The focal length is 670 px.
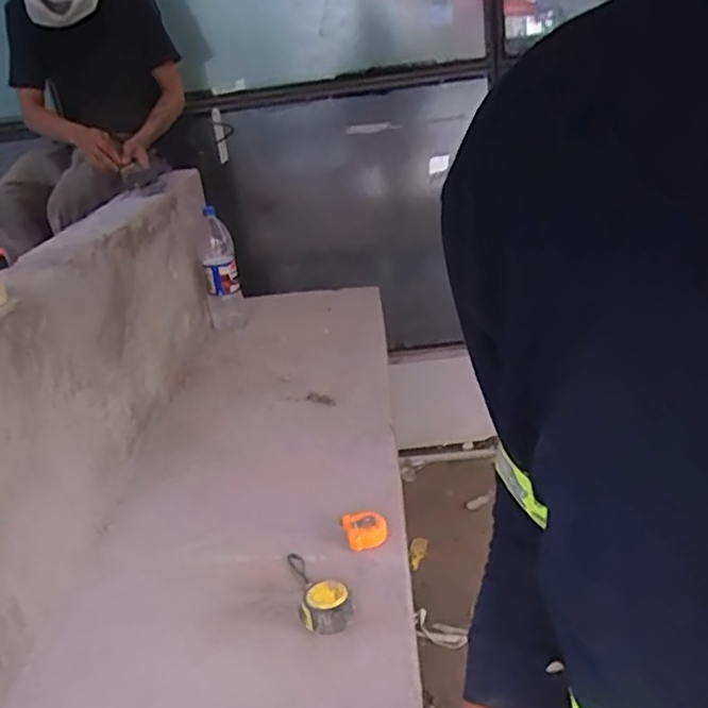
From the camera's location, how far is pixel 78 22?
1.796 meters

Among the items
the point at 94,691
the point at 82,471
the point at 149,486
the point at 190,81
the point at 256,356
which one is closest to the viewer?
the point at 94,691

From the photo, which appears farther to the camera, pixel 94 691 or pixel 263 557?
pixel 263 557

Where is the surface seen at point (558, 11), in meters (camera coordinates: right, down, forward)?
(0.627, -1.051, 2.038)

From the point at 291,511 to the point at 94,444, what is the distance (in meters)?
0.355

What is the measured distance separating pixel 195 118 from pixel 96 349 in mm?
1138

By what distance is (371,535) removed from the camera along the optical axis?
955 mm

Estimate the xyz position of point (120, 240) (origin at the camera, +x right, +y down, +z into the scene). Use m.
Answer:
(-0.451, -0.219, 1.286)

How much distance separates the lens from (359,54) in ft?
7.916

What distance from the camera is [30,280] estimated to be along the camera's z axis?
0.992 meters

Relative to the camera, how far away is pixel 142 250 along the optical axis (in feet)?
4.559

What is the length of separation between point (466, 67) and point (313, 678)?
1945mm

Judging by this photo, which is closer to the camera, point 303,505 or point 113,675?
point 113,675

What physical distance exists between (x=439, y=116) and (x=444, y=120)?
22 millimetres

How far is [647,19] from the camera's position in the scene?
0.675 ft

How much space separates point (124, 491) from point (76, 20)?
1.343 metres

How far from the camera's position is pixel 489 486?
236.3 centimetres

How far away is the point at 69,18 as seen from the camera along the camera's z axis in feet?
5.811

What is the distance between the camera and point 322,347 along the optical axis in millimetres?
1732

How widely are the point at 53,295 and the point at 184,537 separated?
0.433m

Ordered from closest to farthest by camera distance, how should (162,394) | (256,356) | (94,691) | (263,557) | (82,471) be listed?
1. (94,691)
2. (263,557)
3. (82,471)
4. (162,394)
5. (256,356)

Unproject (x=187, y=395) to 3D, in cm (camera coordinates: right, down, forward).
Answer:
(-37.9, 9.6, 151.5)

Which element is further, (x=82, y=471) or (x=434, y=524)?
(x=434, y=524)
